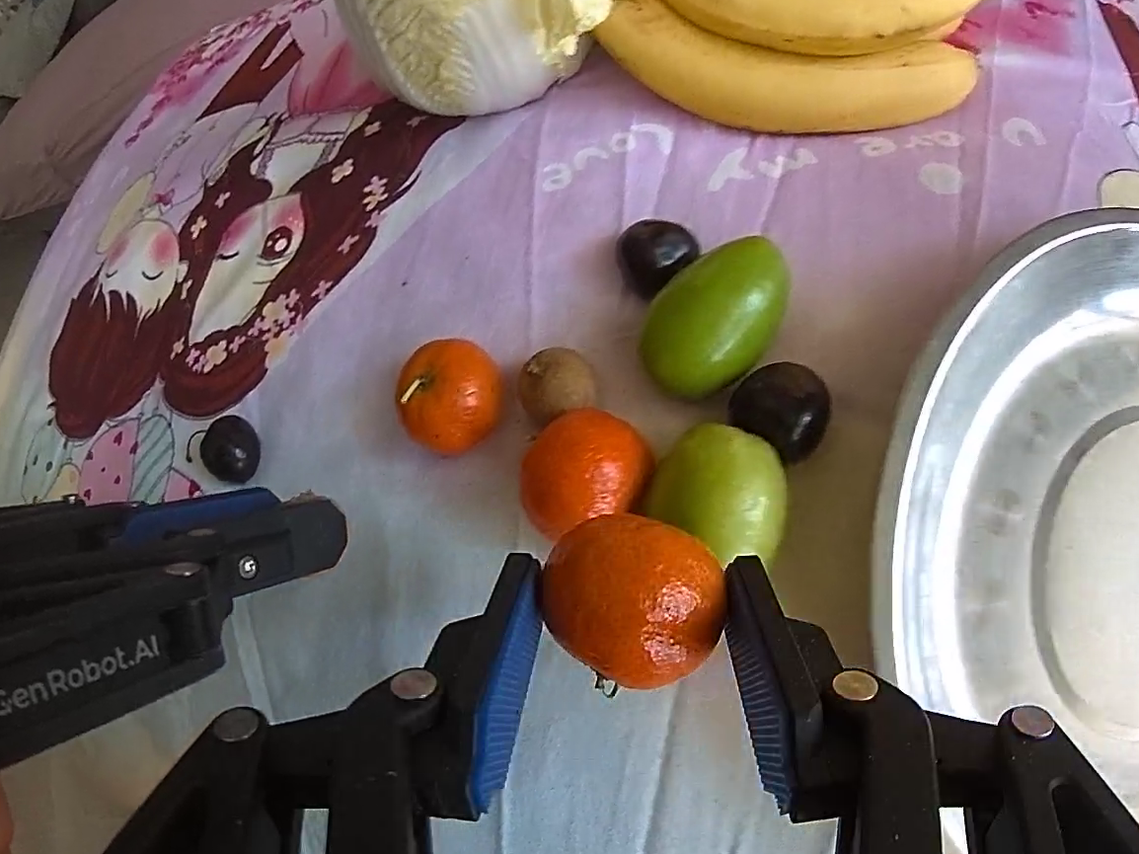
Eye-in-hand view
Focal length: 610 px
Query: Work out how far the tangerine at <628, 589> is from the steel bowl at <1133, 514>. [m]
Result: 0.173 meters
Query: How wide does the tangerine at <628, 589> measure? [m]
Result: 0.035 meters
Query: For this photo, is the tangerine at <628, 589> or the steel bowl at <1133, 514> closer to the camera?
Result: the tangerine
